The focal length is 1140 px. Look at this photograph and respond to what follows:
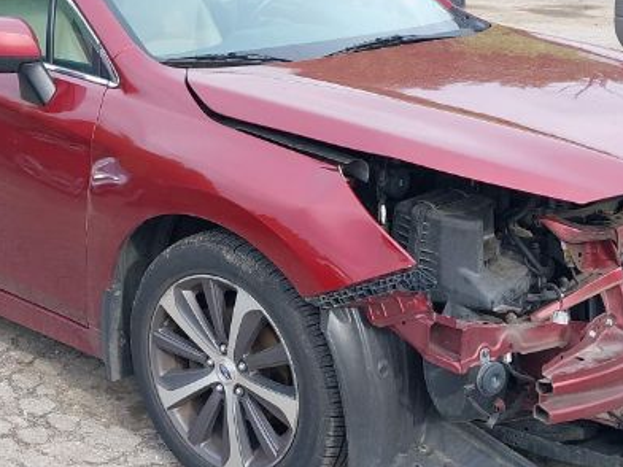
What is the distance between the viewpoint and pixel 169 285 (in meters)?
3.32

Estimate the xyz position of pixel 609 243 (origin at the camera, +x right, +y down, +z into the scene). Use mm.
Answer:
(759, 26, 2970)

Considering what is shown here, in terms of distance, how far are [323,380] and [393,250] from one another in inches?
16.6

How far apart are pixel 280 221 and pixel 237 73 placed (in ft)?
2.00

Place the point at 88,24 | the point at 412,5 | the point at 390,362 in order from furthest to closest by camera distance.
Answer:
the point at 412,5
the point at 88,24
the point at 390,362

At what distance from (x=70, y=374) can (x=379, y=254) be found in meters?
1.77

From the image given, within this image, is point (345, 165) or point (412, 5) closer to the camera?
point (345, 165)

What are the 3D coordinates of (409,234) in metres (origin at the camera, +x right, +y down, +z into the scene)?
(0.25, 0.00, 2.92)

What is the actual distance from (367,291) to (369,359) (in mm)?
186

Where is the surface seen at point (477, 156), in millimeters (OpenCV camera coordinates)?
(404, -189, 2822)

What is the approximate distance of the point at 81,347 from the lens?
371 centimetres

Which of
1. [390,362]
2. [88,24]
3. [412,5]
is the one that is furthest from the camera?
[412,5]

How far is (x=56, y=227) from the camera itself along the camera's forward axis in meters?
3.62

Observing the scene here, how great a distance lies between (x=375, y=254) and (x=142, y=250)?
36.2 inches

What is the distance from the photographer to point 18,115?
3.63 metres

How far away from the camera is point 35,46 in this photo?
348cm

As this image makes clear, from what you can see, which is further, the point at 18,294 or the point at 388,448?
the point at 18,294

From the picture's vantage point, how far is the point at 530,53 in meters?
3.93

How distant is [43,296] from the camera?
3.78 metres

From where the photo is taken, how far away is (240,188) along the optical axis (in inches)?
120

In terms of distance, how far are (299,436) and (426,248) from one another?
2.10ft

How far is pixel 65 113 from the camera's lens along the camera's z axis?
350 centimetres

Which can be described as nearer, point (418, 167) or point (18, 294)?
point (418, 167)
